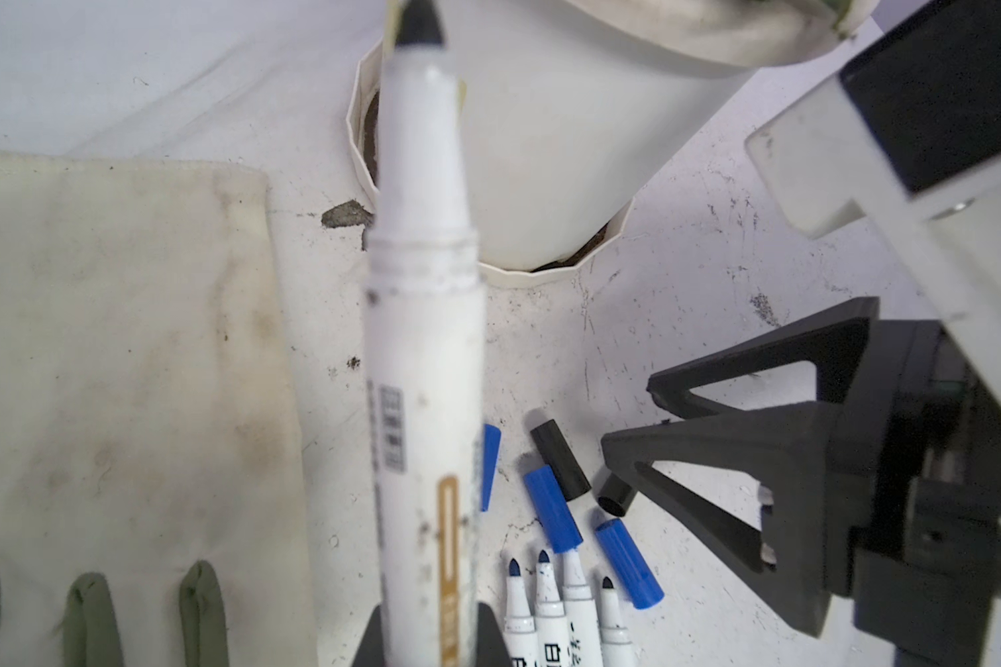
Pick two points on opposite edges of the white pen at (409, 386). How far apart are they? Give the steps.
True span ≈ 1.2 cm
Edges: (368, 386), (481, 386)
Span in pixels = 481 − 368 = 113 px
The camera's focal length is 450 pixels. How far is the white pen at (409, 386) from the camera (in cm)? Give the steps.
Depth = focal length × true span / span in pixels = 450 × 1.2 / 113 = 4.8 cm
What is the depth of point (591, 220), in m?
0.20
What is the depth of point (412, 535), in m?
0.05
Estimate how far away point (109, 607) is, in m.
0.14
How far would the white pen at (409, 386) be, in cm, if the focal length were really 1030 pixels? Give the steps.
Depth = focal length × true span / span in pixels = 1030 × 1.2 / 113 = 10.9 cm
